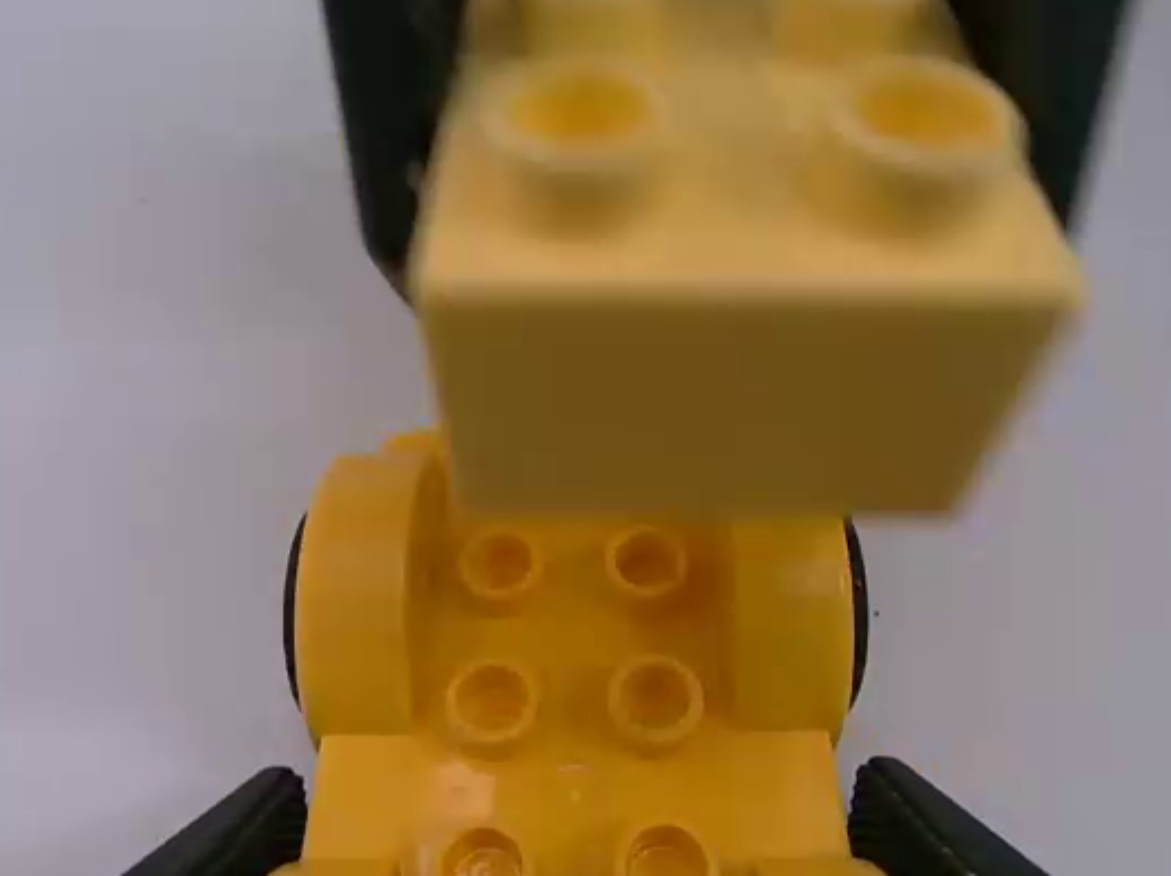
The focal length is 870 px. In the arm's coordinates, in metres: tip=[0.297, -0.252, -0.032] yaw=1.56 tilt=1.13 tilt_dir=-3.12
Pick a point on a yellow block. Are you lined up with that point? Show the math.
Yellow block: at (743, 266)
Spot straight below the gripper: (581, 812)
Offset right in the picture ≈ 0.013 m
Offset up in the picture ≈ 0.004 m
Picture right, in the arm's axes = (cos(yaw), sin(yaw)) = (cos(1.56), sin(1.56)) = (0.011, 1.000)
Picture up, in the arm's axes = (-sin(yaw), cos(yaw)) = (-1.000, 0.011)
Move = offset right × picture right + offset up × picture up = 0.013 × (0.011, 1.000) + 0.004 × (-1.000, 0.011) = (-0.004, 0.013) m
Goal = tip + move = (0.297, -0.252) + (-0.004, 0.013) = (0.293, -0.239) m
Distance to move = √((-0.004)² + 0.013²) = 0.014 m
Lined up (within 0.02 m)? 0.014 < 0.02, so yes
